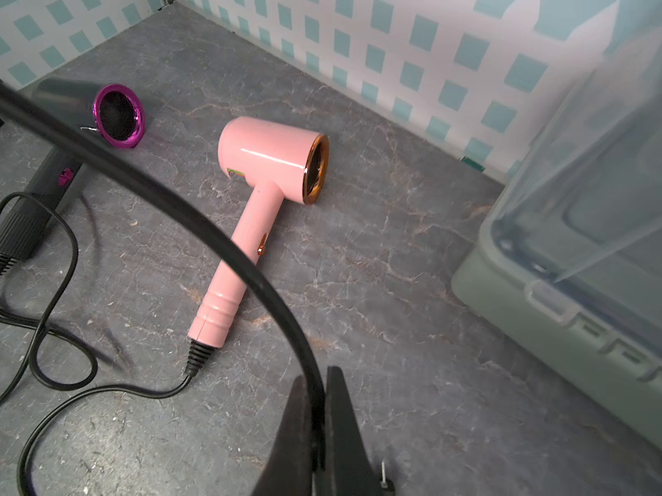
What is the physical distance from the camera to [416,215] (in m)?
0.33

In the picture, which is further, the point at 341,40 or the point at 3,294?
the point at 341,40

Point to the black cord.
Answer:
[180,206]

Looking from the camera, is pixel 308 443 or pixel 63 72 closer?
pixel 308 443

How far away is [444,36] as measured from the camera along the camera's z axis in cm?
32.3

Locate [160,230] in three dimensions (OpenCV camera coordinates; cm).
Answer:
(-20.7, -2.0, 32.2)

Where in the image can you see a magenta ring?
(119, 114)

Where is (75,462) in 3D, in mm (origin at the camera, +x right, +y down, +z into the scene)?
(-222, 173, 229)

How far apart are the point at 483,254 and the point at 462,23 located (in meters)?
0.25

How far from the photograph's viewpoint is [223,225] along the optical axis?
12.83 inches

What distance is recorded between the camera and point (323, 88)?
0.42 meters

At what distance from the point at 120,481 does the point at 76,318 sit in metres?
0.16

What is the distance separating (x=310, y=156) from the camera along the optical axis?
0.28 m

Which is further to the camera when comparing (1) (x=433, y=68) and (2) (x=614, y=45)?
(1) (x=433, y=68)

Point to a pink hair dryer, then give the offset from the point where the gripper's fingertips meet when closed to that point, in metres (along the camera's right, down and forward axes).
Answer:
(265, 159), offset (-0.063, -0.135, 0.189)

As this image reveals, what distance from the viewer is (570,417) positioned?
0.25m

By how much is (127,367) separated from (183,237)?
13.6cm

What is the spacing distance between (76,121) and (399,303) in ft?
1.44

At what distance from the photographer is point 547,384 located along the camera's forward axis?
0.857 ft

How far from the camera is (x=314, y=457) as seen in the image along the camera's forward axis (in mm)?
77
